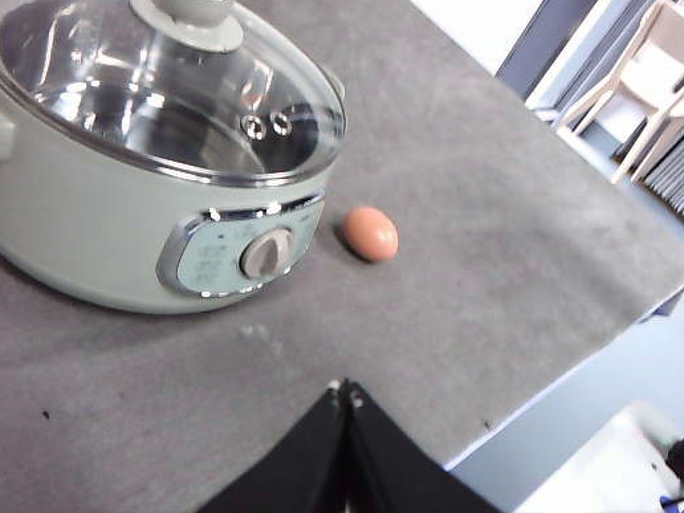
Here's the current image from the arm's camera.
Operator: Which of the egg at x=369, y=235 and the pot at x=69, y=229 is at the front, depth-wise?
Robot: the pot
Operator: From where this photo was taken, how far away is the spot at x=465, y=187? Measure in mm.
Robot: 753 mm
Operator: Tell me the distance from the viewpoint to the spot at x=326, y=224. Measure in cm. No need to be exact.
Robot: 58 cm
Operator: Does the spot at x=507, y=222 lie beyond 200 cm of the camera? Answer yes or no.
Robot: no
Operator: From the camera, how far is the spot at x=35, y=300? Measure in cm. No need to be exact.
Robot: 39 cm
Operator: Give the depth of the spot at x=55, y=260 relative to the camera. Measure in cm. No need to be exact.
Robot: 36 cm
